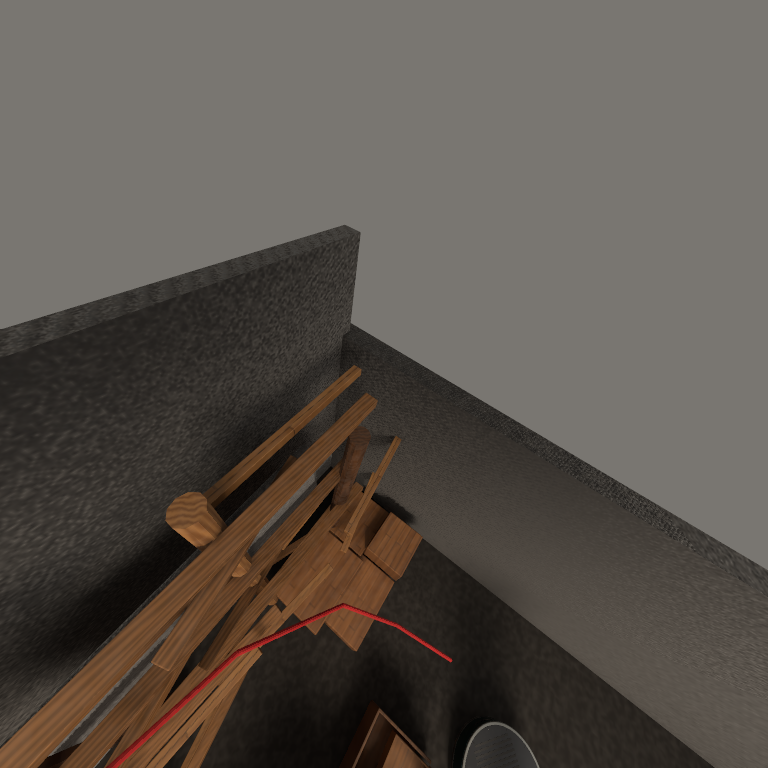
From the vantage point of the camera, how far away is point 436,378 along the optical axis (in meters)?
1.672

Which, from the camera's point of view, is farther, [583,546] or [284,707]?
[284,707]

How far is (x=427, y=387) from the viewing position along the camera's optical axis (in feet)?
5.284

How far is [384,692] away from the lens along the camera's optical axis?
80.50 inches

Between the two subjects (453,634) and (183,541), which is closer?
(183,541)

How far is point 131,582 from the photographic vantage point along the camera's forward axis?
1352 millimetres

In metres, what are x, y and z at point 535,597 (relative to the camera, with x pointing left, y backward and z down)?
(-1.164, -2.196, 1.640)

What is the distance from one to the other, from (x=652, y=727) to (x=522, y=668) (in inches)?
39.88

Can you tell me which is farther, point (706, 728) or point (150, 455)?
point (706, 728)

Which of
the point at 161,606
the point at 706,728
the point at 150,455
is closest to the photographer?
the point at 161,606

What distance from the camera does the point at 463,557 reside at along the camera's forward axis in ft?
8.238

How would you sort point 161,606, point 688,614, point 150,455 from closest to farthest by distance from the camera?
1. point 161,606
2. point 150,455
3. point 688,614

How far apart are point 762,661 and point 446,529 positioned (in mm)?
1647

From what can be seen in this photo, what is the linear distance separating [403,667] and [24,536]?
2.448m

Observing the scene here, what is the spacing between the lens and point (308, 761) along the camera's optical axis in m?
1.789

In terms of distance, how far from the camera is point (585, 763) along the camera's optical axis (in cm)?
199.1

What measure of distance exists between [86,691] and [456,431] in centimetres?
155.1

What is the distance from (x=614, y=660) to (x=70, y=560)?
10.695 ft

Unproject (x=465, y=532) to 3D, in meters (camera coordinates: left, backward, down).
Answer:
(-0.642, -2.253, 1.170)

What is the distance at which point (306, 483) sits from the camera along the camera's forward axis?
1552mm

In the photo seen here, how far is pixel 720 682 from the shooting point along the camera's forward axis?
1.583 m

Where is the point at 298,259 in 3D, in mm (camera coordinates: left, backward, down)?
(342, -1144, -498)

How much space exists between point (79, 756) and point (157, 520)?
670 millimetres
